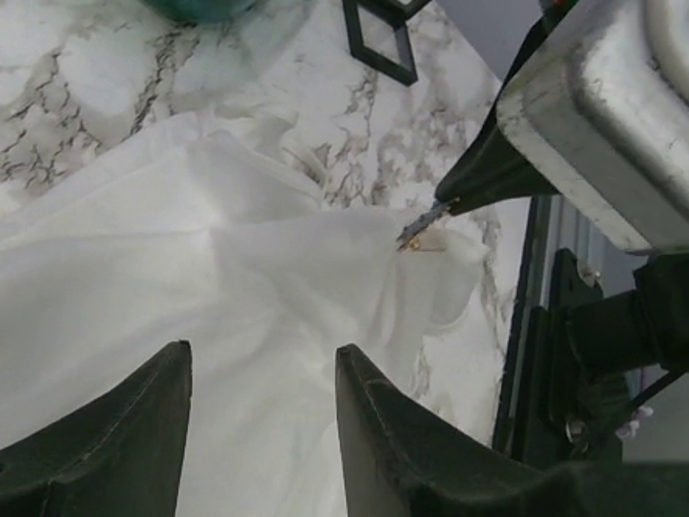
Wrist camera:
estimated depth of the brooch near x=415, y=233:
26 cm
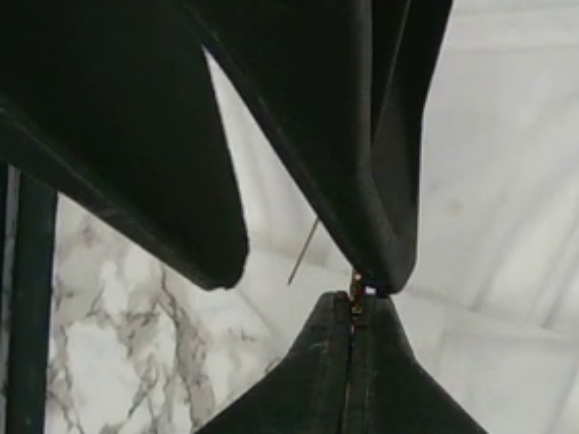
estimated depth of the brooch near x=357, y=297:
14 cm
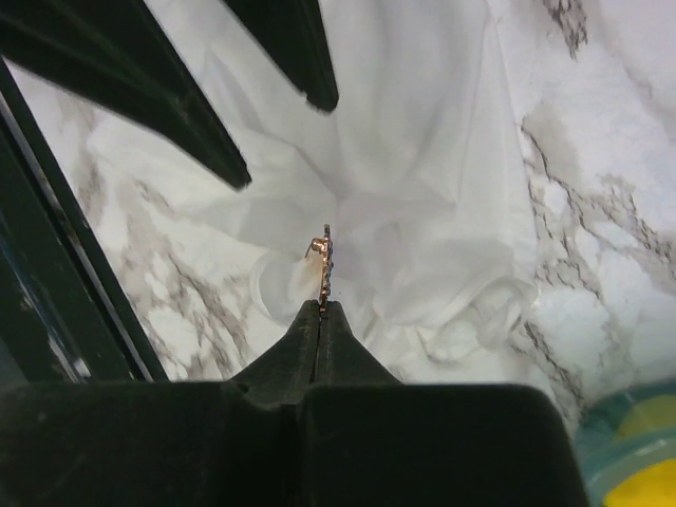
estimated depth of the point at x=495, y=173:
26 cm
